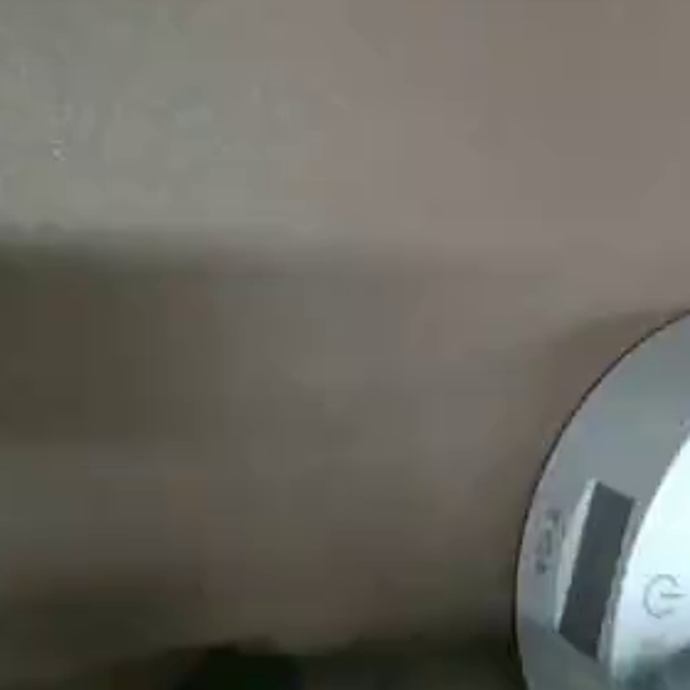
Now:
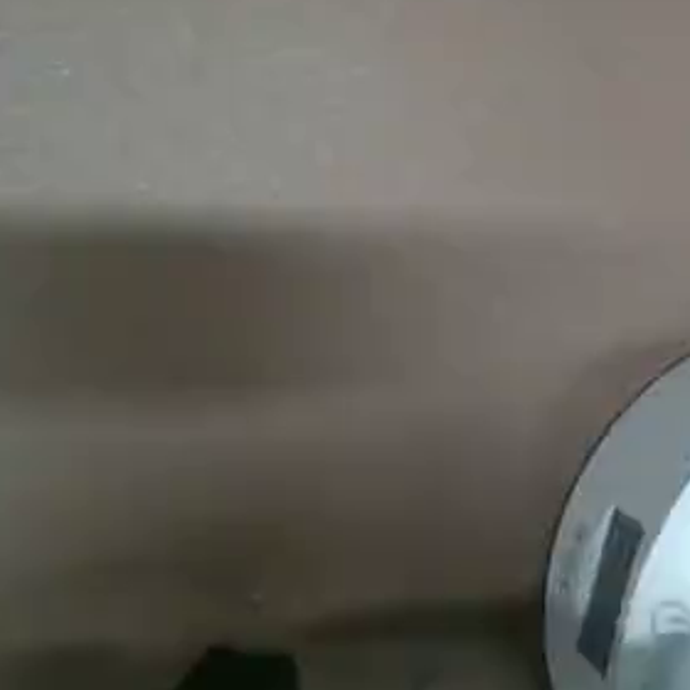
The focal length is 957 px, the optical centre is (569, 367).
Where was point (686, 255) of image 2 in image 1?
[654, 225]
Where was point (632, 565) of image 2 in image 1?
[623, 536]
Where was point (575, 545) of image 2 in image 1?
[550, 527]
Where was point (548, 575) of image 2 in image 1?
[518, 561]
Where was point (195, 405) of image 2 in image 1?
[140, 378]
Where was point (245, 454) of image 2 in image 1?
[194, 433]
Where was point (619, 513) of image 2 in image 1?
[602, 486]
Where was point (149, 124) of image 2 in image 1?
[89, 64]
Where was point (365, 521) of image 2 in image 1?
[326, 506]
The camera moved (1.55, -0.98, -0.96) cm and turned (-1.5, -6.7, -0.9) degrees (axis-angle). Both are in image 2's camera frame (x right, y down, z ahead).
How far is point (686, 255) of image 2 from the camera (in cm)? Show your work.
Same point in image 1: (654, 225)
Lens distortion: small
Without the rotation = (654, 225) rotated by (1.5, 6.7, 0.9) degrees = (772, 199)
Parallax in x = 772 - 686 = 86 px
Pixels from centre = 772 - 569 = 203 px
Depth = (focal length · move right - pixels from centre · move ahead) / parallax = (957 · 1.55 - 203 · (-0.96)) / 86 = (1483.35 - (-194.88)) / 86 = 1678.23 / 86 = 19.5 cm
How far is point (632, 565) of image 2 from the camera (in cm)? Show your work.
Same point in image 1: (623, 536)
Lens distortion: small
Without the rotation = (623, 536) rotated by (1.5, 6.7, 0.9) degrees = (734, 514)
Parallax in x = 734 - 632 = 102 px
Pixels from centre = 734 - 569 = 165 px
Depth = (focal length · move right - pixels from centre · move ahead) / parallax = (957 · 1.55 - 165 · (-0.96)) / 102 = (1483.35 - (-158.4)) / 102 = 1641.75 / 102 = 16.1 cm
